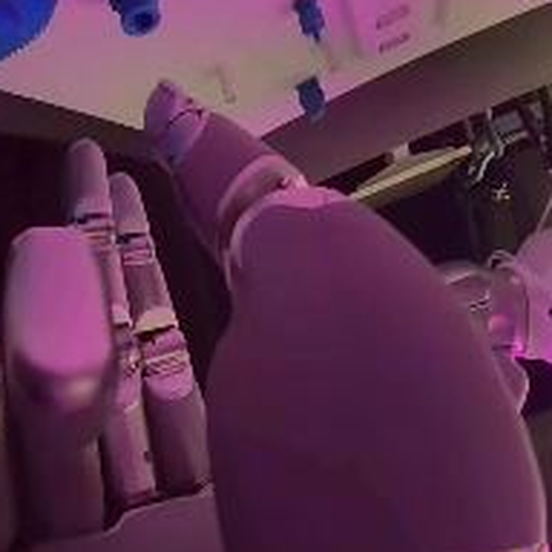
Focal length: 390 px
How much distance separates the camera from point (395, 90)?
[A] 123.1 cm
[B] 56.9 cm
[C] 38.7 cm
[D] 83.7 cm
C
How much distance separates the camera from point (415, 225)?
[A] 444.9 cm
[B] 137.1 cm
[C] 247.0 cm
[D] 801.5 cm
C
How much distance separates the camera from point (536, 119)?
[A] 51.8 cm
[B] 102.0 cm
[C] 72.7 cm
C
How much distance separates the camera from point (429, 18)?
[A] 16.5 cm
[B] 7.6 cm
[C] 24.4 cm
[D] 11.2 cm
C
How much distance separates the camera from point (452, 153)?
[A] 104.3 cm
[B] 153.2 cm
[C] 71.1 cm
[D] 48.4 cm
B
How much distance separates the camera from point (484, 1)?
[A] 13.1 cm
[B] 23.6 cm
B
